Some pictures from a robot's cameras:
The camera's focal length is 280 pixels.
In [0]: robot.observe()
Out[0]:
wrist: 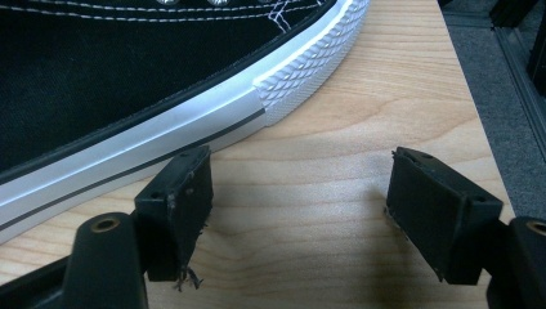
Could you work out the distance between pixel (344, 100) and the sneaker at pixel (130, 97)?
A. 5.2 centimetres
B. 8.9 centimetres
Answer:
B
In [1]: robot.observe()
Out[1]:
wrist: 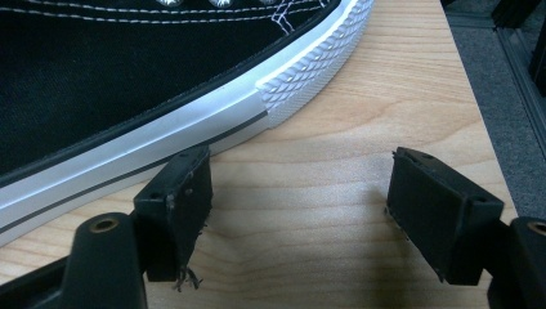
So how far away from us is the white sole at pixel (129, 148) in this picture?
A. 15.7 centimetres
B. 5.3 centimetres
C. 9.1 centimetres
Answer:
C
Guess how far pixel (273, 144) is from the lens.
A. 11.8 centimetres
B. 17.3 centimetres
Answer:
A
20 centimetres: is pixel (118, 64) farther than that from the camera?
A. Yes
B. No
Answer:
B
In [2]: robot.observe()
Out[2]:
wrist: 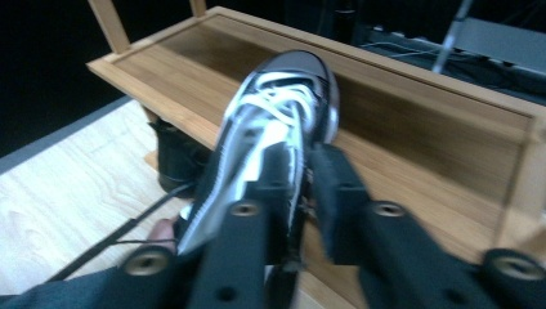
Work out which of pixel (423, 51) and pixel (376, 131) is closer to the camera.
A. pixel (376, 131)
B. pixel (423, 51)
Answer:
A
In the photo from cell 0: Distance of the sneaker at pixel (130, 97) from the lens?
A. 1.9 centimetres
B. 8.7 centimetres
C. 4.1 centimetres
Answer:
B
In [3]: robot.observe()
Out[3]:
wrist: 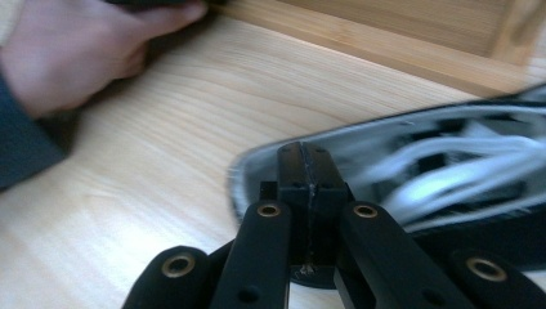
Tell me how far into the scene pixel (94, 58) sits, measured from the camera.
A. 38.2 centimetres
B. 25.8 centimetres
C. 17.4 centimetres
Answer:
C
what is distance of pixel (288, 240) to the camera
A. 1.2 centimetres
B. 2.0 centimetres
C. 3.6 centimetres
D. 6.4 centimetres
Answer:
D
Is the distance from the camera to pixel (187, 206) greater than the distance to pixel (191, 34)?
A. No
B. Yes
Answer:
A
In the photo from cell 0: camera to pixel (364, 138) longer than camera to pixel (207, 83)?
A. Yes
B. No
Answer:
A
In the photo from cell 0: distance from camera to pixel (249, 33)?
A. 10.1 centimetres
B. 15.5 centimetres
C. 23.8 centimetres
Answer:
A
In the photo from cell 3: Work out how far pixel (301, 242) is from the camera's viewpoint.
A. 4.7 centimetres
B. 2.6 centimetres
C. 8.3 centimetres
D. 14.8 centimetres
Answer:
C
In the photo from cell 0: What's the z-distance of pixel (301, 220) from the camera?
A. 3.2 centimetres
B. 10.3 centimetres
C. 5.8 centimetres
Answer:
B
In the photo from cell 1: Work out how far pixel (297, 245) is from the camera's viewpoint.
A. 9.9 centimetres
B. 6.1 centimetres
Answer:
A
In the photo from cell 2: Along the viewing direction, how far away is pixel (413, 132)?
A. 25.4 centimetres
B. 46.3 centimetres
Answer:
A
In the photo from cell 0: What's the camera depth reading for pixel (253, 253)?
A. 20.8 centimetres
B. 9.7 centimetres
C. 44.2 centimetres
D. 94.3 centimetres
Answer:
B
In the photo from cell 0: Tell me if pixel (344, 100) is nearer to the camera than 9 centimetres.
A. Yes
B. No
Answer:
B
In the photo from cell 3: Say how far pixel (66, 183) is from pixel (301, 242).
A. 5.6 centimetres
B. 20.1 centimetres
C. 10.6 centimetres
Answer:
B
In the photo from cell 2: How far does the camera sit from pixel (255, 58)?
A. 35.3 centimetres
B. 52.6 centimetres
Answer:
A
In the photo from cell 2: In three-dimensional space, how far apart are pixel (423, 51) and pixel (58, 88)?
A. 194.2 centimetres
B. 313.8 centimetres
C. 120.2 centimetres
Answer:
A
